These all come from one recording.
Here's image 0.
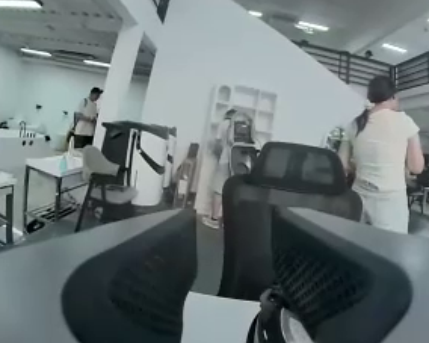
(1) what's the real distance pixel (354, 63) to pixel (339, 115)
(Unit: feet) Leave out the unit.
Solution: 8.4
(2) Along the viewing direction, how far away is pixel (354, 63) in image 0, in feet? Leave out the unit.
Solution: 15.4
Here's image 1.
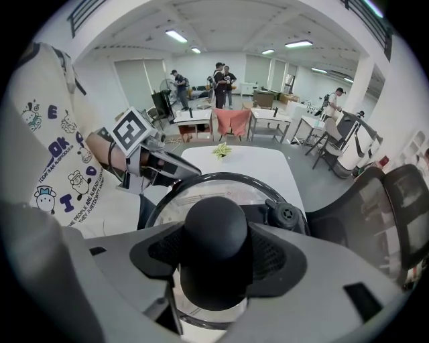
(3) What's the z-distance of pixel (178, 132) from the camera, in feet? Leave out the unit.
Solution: 8.6
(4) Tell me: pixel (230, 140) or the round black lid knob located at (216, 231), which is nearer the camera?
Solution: round black lid knob located at (216, 231)
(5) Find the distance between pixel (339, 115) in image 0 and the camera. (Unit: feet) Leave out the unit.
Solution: 11.2
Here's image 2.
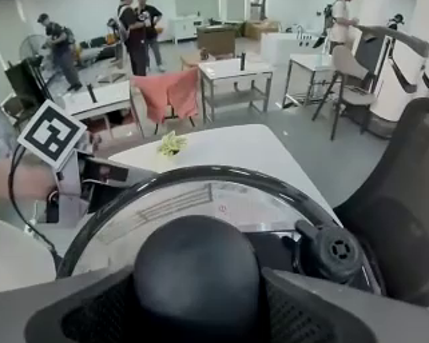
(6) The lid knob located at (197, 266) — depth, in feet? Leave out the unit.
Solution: 0.3
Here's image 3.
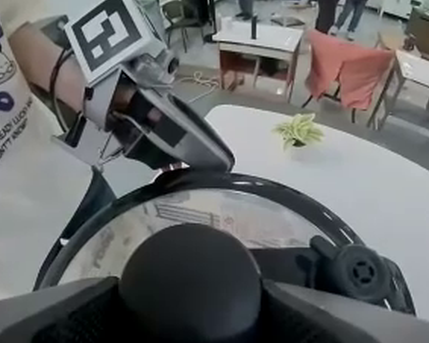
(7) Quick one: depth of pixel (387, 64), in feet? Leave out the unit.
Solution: 4.7
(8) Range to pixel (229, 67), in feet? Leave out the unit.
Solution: 6.3
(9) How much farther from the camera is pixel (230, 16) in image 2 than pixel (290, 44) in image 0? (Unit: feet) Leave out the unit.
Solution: 7.0
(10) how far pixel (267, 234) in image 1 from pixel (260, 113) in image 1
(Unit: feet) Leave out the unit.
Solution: 6.7
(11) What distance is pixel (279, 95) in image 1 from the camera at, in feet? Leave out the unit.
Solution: 14.7
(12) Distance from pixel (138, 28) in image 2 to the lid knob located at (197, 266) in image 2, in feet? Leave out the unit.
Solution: 12.7
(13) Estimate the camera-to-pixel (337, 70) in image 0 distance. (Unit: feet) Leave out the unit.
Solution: 15.5
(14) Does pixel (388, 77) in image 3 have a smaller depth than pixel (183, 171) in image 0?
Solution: Yes
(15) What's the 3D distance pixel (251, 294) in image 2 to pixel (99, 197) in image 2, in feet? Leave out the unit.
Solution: 0.8
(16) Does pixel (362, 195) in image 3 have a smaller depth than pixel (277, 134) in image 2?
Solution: Yes
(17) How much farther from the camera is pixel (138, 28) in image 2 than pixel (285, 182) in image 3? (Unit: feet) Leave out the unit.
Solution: 7.8
